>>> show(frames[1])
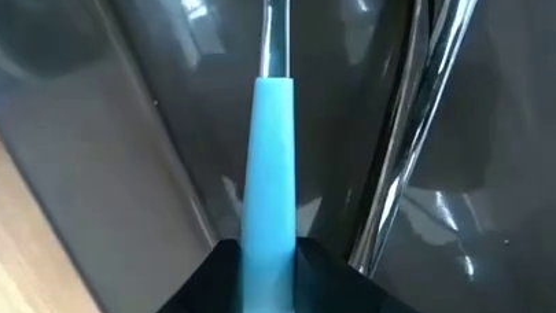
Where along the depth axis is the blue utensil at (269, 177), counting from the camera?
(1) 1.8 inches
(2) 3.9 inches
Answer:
(2)
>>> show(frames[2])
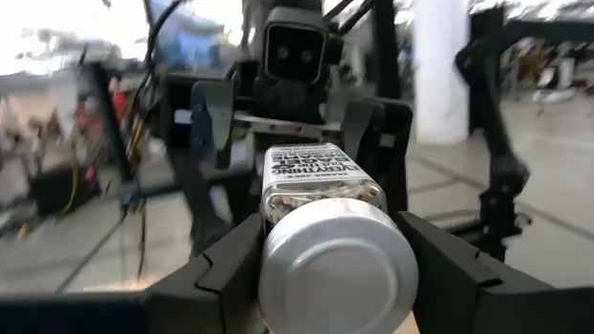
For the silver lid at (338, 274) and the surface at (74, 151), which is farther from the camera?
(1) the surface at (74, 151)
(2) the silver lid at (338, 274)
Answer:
(1)
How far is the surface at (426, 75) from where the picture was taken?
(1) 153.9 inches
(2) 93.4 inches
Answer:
(1)
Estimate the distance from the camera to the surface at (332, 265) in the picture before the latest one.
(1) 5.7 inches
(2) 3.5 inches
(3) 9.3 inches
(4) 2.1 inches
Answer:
(2)
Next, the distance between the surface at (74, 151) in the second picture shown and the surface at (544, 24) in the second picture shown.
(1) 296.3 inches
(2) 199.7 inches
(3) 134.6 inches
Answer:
(2)
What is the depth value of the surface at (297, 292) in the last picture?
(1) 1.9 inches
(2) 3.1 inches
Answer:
(2)
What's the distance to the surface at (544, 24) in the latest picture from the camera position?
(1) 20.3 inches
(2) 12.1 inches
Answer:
(1)
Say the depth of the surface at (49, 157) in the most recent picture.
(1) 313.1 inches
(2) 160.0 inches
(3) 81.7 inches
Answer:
(2)
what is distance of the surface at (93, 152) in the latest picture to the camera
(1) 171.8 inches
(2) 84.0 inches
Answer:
(1)
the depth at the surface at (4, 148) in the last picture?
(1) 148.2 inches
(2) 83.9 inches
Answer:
(1)
